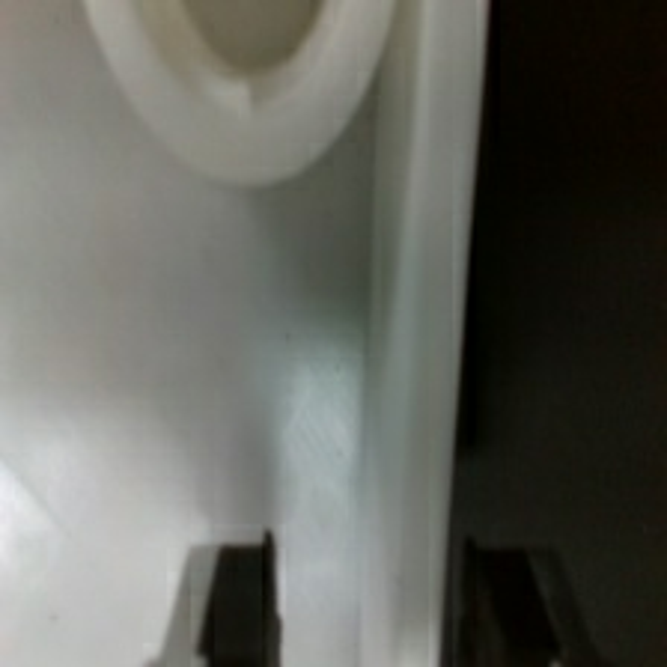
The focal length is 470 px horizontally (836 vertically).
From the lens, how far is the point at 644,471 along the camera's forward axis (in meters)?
0.11

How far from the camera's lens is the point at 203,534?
99 millimetres

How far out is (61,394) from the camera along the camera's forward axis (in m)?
0.09

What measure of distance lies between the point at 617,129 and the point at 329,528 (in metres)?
0.07

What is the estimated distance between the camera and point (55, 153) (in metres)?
0.08

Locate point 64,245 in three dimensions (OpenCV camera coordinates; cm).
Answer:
(-4.9, -0.8, 8.5)

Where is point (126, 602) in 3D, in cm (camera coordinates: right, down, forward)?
(-4.5, 3.3, 10.0)

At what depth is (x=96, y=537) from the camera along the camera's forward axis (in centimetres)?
9.6

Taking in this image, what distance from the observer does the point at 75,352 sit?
3.49 inches

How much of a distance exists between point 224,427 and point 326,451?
0.82 inches

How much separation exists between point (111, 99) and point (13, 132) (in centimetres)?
1.7

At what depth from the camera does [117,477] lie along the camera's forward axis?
0.09 m

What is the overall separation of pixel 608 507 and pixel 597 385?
0.061 ft

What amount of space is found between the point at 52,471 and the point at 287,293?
5.0cm

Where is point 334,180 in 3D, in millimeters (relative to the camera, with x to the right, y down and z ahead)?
(-1, -15, 87)

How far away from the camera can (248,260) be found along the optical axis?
89mm

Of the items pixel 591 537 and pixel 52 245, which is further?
pixel 591 537

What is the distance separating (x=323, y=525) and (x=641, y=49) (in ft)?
0.27

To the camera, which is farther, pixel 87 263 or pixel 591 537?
pixel 591 537

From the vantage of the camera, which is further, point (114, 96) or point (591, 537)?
point (591, 537)

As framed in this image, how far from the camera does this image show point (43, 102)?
0.263ft
